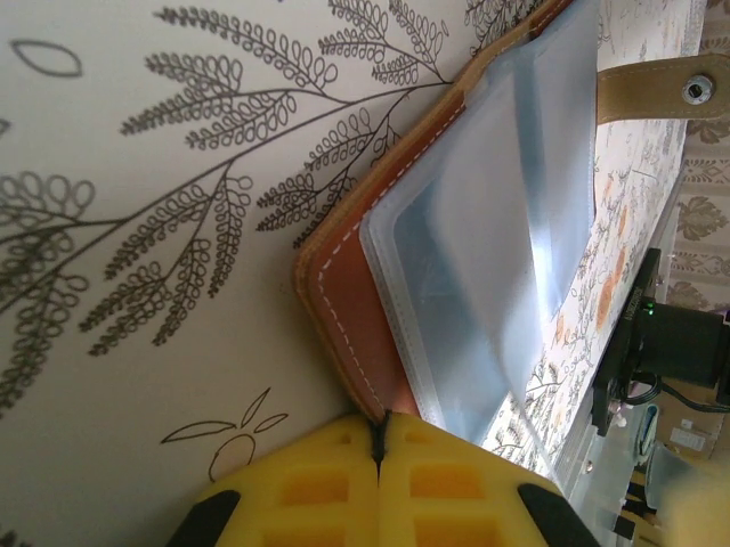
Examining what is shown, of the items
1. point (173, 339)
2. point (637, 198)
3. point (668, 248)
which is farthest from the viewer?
point (668, 248)

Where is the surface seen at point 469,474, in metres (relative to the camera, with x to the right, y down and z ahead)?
(0.016, 0.031, 0.069)

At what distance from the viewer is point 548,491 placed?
0.200ft

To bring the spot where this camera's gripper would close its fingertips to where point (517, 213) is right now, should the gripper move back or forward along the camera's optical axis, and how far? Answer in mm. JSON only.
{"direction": "forward", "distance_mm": 24}

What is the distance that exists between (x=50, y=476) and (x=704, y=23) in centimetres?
67.0

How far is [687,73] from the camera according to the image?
146 mm

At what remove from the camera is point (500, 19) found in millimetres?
113

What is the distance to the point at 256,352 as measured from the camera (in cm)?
7.0

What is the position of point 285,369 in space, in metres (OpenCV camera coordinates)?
(-0.014, 0.016, 0.076)

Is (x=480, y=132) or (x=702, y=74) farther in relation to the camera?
(x=702, y=74)

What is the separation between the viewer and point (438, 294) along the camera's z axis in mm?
91

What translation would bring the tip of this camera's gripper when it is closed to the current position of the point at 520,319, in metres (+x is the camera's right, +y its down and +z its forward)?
(0.045, -0.020, 0.043)

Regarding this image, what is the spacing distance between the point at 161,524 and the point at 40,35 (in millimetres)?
62

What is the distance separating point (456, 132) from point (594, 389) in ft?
1.015

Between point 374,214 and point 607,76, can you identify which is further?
point 607,76

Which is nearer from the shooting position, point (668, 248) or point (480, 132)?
point (480, 132)

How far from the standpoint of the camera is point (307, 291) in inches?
2.61

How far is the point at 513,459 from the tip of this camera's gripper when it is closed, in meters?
0.129

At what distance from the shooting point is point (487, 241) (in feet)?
0.348

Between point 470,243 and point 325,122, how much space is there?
0.142ft

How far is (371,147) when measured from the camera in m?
0.083

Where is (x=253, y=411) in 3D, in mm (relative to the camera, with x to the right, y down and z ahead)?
(-19, 22, 72)

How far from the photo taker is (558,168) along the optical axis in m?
0.136

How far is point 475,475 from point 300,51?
0.228 feet

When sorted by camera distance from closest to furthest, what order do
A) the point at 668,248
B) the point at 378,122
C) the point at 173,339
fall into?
the point at 173,339 < the point at 378,122 < the point at 668,248

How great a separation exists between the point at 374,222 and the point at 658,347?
0.386 metres

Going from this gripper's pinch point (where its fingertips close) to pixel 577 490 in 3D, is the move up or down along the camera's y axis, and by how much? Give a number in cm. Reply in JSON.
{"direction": "down", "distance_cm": 13.5}
